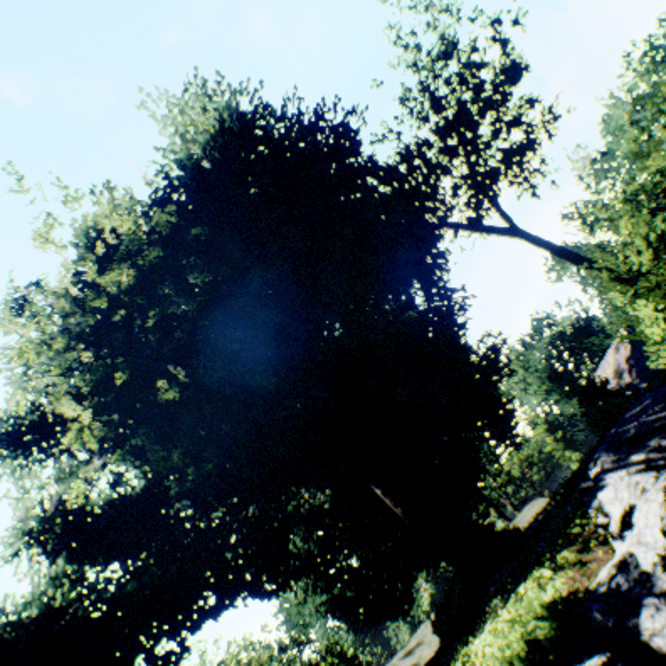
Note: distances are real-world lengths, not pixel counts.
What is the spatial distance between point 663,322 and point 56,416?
29.2m

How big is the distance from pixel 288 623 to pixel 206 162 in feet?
123

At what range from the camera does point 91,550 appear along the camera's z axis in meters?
30.7

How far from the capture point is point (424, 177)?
27392mm

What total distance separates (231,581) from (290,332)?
1276 centimetres

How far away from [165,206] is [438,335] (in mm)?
20709

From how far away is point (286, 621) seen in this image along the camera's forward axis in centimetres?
4443

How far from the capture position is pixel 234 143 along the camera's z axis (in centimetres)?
2453

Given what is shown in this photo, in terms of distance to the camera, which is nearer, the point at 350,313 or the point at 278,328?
the point at 278,328

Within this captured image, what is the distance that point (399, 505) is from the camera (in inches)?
928

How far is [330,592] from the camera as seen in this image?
131 feet

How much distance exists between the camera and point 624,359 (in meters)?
62.7

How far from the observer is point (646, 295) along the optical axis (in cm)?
957

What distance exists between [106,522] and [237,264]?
52.8 feet

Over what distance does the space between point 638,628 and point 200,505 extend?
19892 millimetres

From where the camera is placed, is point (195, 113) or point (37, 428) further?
point (37, 428)

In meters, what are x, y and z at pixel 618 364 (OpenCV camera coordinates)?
(33.53, 3.38, 64.75)

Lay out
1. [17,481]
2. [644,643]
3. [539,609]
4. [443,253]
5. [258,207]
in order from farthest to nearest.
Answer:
[443,253] → [17,481] → [258,207] → [539,609] → [644,643]

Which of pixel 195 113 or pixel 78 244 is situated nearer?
pixel 195 113

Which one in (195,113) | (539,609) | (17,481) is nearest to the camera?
(539,609)

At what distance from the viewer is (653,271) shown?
895 cm

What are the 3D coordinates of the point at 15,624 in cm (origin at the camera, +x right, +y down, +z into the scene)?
(-1663, 1512, 2827)

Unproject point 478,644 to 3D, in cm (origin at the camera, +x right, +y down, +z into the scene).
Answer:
(383, 824, 1477)
